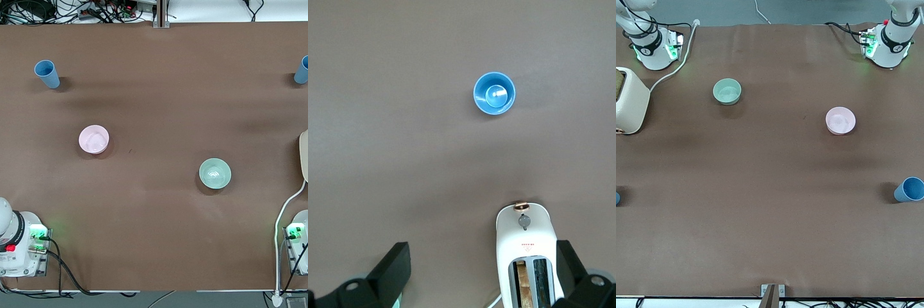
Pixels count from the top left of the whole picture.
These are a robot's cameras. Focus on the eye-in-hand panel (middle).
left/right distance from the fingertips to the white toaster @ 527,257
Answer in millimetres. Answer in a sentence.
The lateral move that lines the hand up with the white toaster @ 527,257 is 69 millimetres to the right.

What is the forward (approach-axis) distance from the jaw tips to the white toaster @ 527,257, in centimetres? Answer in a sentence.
The axial distance from the jaws to the white toaster @ 527,257 is 31.1 centimetres.

